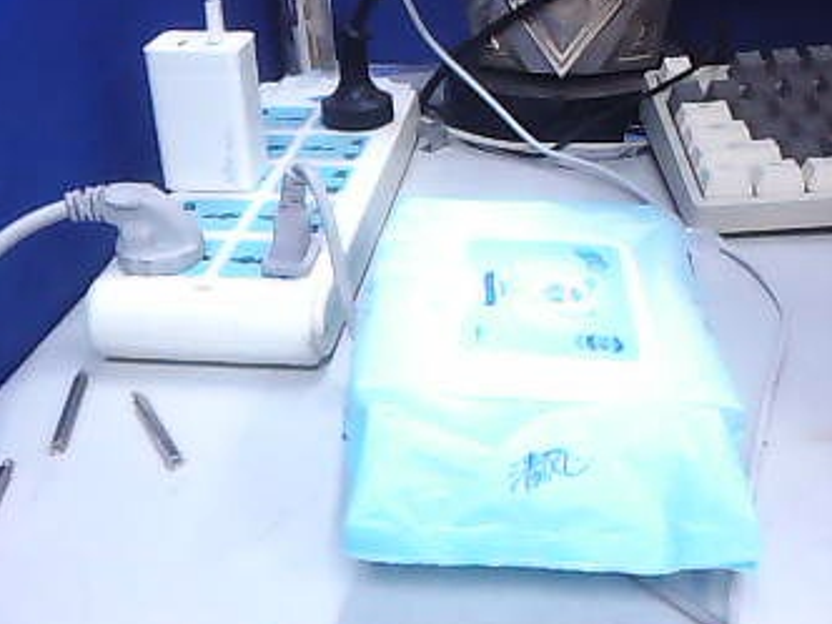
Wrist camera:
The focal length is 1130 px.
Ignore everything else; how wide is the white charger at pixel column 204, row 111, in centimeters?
4.9 centimeters

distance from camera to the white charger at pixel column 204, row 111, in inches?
20.3 inches

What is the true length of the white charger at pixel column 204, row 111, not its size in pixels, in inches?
2.9 inches

